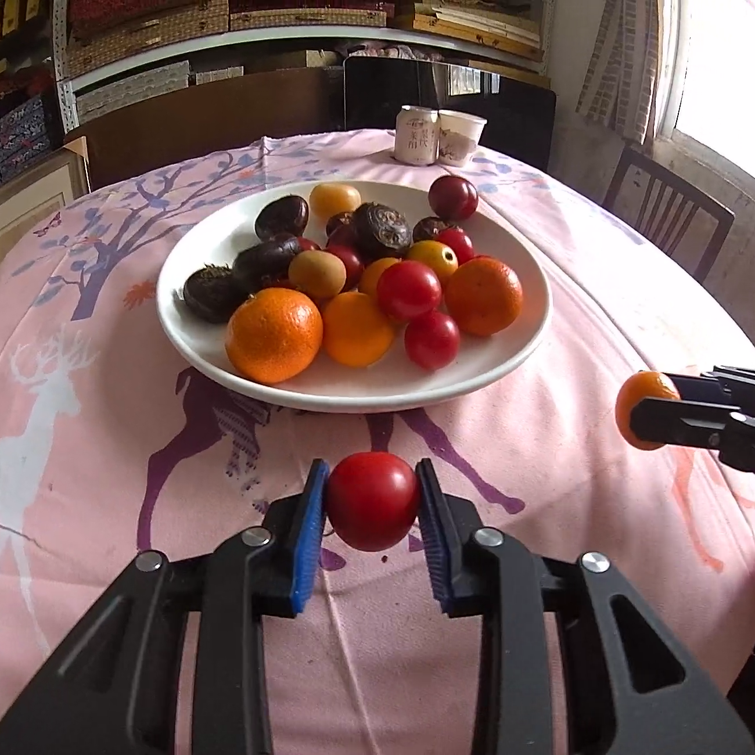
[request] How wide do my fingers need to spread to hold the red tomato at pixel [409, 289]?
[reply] The red tomato at pixel [409, 289] is roughly 30 mm across.
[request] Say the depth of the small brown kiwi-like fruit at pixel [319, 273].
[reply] The z-distance from the camera to the small brown kiwi-like fruit at pixel [319, 273] is 169 mm.
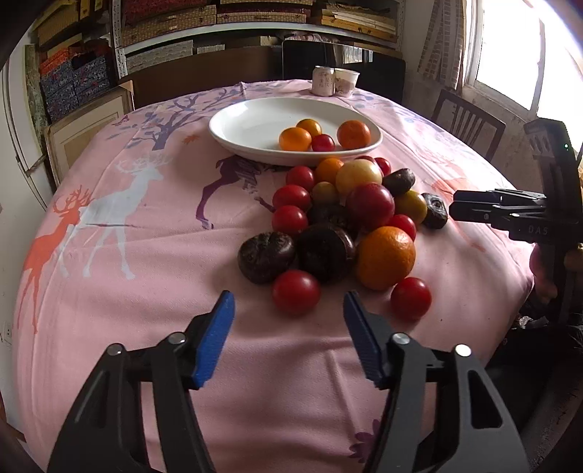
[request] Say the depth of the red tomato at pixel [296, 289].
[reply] The z-distance from the camera to the red tomato at pixel [296, 289] is 130 mm.
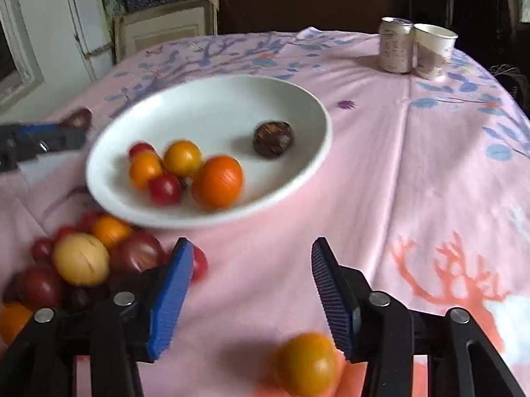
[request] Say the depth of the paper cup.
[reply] The z-distance from the camera to the paper cup is 345 mm.
